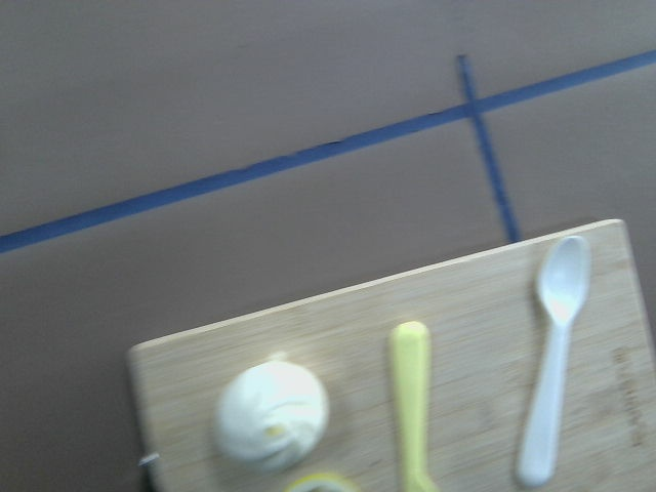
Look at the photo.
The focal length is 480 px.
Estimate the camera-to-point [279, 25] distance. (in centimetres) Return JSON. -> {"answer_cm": 31.9}
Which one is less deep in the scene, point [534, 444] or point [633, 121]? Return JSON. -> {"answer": "point [534, 444]"}
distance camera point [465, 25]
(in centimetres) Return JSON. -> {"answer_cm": 34.1}
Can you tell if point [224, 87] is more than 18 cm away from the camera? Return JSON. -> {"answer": true}
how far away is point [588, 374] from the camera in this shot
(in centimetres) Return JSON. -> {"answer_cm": 32.1}
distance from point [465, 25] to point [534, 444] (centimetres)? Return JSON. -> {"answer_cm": 29.0}
